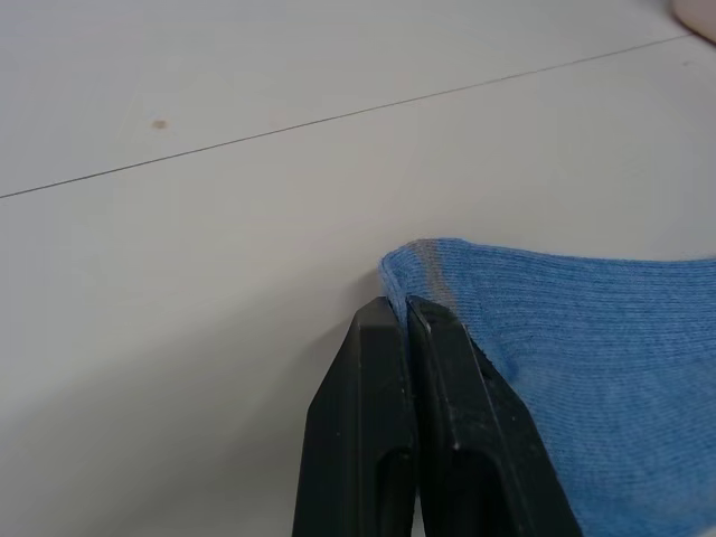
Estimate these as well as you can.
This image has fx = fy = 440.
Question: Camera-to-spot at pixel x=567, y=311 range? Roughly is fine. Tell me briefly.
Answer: I'd estimate 12 cm.

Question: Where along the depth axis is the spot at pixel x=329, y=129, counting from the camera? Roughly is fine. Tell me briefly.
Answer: Approximately 17 cm.

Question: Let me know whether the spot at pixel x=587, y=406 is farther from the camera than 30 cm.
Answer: No

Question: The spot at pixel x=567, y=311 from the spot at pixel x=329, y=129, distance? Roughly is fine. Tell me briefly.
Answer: 11 cm or so.

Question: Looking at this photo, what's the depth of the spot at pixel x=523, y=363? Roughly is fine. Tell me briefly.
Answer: It's about 11 cm away.

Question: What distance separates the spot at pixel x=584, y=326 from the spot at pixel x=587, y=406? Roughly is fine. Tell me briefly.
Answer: 2 cm or so.

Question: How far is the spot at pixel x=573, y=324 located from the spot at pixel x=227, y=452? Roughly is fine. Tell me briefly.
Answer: ~9 cm

